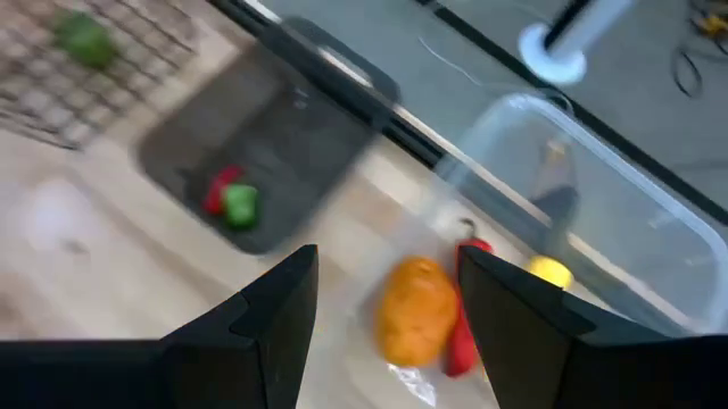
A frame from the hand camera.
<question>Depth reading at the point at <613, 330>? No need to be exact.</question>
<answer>Approximately 6 centimeters.</answer>
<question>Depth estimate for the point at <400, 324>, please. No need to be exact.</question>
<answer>Approximately 29 centimeters.</answer>
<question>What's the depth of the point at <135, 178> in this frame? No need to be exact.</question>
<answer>Approximately 35 centimeters.</answer>
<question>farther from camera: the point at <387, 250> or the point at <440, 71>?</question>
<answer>The point at <440, 71>.</answer>
